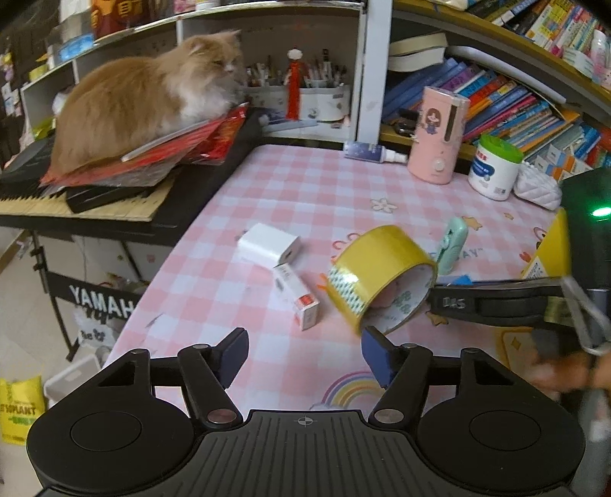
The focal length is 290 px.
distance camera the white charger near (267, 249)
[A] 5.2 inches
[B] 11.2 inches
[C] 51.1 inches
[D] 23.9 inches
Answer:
B
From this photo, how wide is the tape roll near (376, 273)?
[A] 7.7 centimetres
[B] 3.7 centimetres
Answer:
A
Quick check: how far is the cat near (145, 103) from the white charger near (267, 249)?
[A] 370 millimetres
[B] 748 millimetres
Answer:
A
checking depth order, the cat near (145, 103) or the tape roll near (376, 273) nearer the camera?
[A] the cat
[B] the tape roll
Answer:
B
